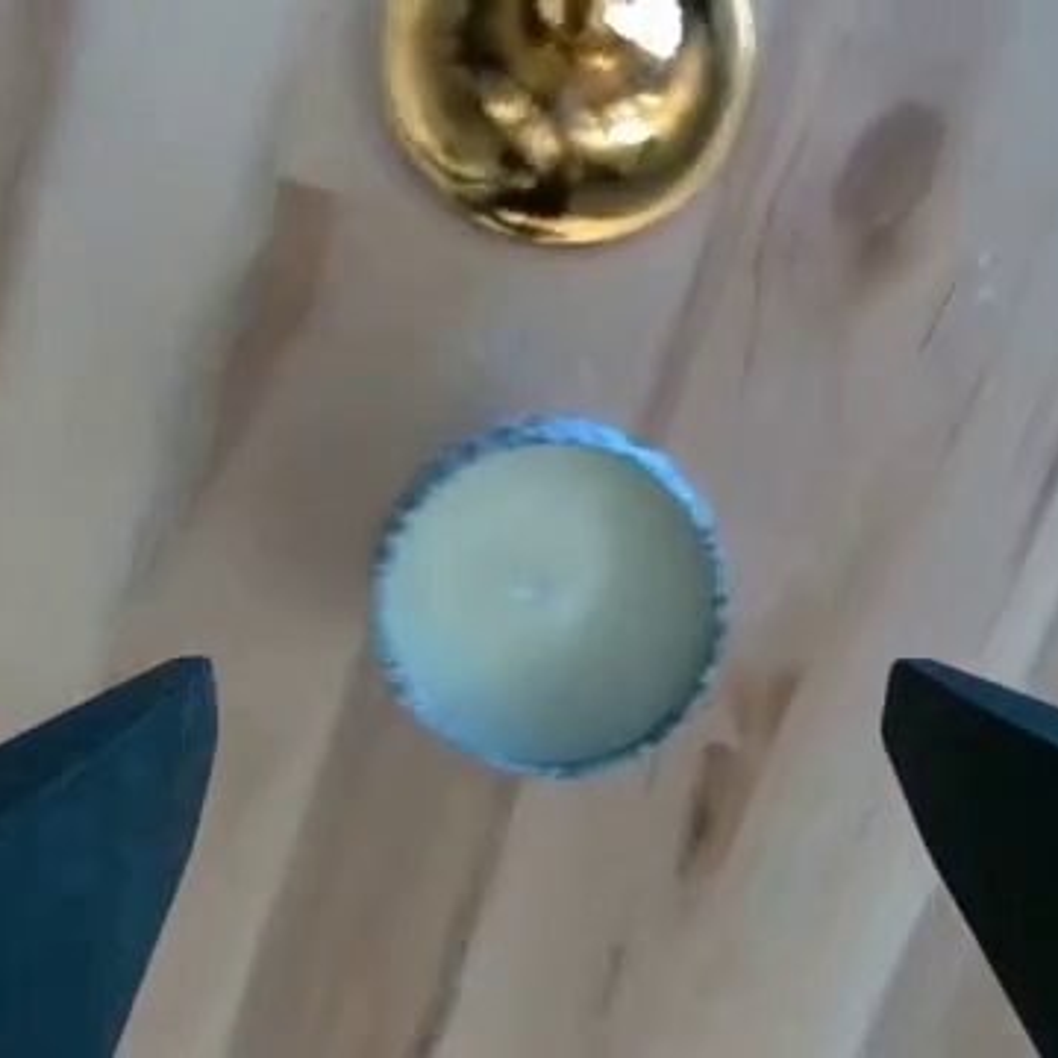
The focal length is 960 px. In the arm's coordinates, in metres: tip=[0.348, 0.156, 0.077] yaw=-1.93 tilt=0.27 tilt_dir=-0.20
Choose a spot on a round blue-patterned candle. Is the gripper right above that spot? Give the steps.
Round blue-patterned candle: pixel (551, 559)
Going straight down, the gripper lands at: (555, 606)
Gap right in the picture ≈ -0.001 m
Gap up in the picture ≈ 0.008 m
Picture right, in the arm's axes = (cos(yaw), sin(yaw)) = (cos(-1.93), sin(-1.93)) = (-0.352, -0.936)
Picture up, in the arm's axes = (-sin(yaw), cos(yaw)) = (0.936, -0.352)
Move = gap right × picture right + gap up × picture up = -0.001 × (-0.352, -0.936) + 0.008 × (0.936, -0.352) = (0.008, -0.002) m
Target = tip + move = (0.348, 0.156) + (0.008, -0.002) = (0.356, 0.154) m
Distance to move = √(0.008² + (-0.002)²) = 0.008 m
Lined up (within 0.02 m)? 0.008 < 0.02, so yes
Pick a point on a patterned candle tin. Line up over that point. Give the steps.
Patterned candle tin: pixel (536, 430)
Going straight down, the gripper lands at: (555, 606)
Gap right in the picture ≈ -0.004 m
Gap up in the picture ≈ 0.030 m
Picture right, in the arm's axes = (cos(yaw), sin(yaw)) = (cos(-1.93), sin(-1.93)) = (-0.352, -0.936)
Picture up, in the arm's axes = (-sin(yaw), cos(yaw)) = (0.936, -0.352)
Move = gap right × picture right + gap up × picture up = -0.004 × (-0.352, -0.936) + 0.030 × (0.936, -0.352) = (0.029, -0.007) m
Target = tip + move = (0.348, 0.156) + (0.029, -0.007) = (0.377, 0.149) m
Distance to move = √(0.029² + (-0.007)²) = 0.030 m
Lined up to begin with (within 0.02 m)? 0.030 ≥ 0.02, so no
